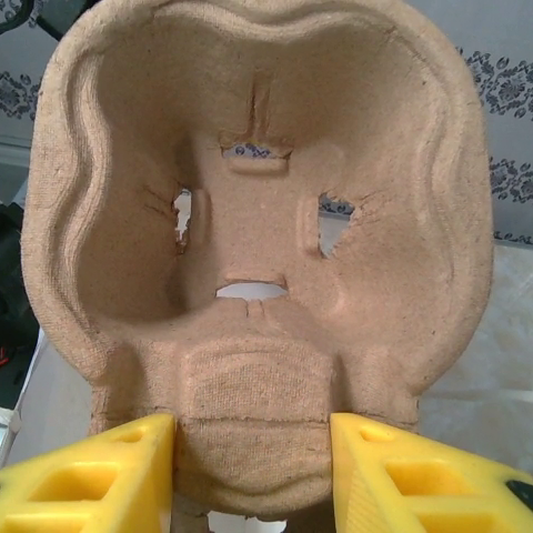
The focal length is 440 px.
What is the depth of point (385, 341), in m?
0.10
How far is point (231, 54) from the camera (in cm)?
11.0
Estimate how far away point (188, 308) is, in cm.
12.4
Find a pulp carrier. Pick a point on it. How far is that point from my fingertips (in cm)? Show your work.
Where the fingertips would meet: pixel (254, 436), depth ≈ 9.3 cm
Pulp carrier: pixel (262, 200), depth ≈ 13.7 cm
Ahead = object depth - fingertip depth = 13.7 - 9.3 = 4.4 cm
Right of the fingertips ≈ 0.3 cm
Down from the fingertips ≈ -5.7 cm
Distance = sqrt(ahead^2 + right^2 + down^2) = sqrt(4.4^2 + 0.3^2 + (-5.7)^2) = 7.2 cm
